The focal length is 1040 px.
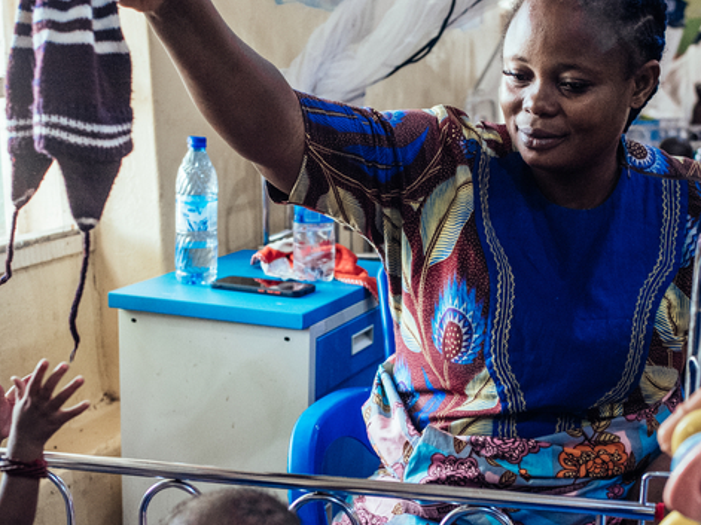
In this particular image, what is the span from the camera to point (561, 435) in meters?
1.57

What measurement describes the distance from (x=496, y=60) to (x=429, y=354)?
3617 mm

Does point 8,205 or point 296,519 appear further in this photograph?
point 8,205

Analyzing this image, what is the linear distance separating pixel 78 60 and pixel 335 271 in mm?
1571

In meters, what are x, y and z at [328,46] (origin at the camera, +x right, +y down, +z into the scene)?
(-0.08, -0.73, 3.60)

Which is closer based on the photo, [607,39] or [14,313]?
[607,39]

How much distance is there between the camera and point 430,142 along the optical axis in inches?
64.7

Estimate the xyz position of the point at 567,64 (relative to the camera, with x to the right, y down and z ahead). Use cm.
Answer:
(32, -29, 156)

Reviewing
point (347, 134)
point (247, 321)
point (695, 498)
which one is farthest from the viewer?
point (247, 321)

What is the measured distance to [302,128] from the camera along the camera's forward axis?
1.52 meters

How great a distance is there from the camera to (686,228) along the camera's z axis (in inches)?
66.3

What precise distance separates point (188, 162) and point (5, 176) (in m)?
0.46

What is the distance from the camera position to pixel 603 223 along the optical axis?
165 centimetres

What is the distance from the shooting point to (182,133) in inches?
114

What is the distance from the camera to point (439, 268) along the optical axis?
1636 mm

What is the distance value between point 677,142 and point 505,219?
324 cm

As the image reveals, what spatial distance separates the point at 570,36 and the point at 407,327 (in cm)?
52

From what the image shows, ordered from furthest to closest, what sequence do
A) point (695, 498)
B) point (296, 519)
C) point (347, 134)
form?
1. point (347, 134)
2. point (296, 519)
3. point (695, 498)

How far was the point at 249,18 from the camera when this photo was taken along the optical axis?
3.16 m

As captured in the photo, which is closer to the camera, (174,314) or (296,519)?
(296,519)

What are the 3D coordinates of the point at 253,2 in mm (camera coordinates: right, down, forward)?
(-290, -780, 3179)

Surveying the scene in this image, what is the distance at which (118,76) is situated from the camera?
134cm

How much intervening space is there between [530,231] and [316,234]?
4.62ft
